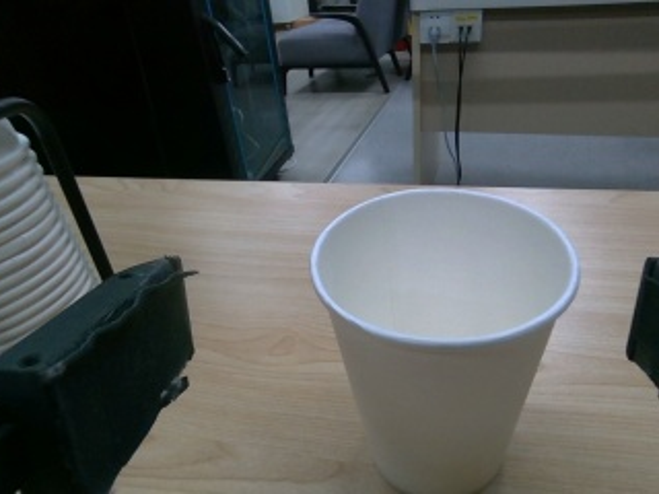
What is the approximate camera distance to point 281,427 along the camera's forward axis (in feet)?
0.621

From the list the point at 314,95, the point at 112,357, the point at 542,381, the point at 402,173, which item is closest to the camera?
the point at 112,357

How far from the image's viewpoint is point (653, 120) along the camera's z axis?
117.1 cm

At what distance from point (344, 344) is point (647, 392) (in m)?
0.146

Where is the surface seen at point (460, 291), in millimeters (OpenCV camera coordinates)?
(51, 17, 169)

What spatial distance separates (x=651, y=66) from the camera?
1.106 meters

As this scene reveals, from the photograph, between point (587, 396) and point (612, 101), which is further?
point (612, 101)

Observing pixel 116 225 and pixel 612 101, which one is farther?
pixel 612 101

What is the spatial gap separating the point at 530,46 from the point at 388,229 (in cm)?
127.5

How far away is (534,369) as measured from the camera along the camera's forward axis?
0.393 feet

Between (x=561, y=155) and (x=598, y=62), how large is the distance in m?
0.880

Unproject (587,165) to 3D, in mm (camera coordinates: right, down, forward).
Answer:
(1118, -353, 1834)

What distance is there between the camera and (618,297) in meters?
0.226

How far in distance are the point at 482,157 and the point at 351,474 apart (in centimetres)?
203.7

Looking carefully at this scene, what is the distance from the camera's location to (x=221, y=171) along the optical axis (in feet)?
4.949

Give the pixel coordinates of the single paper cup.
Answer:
[443,330]

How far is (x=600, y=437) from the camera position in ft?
0.538

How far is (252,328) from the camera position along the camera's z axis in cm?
24.3
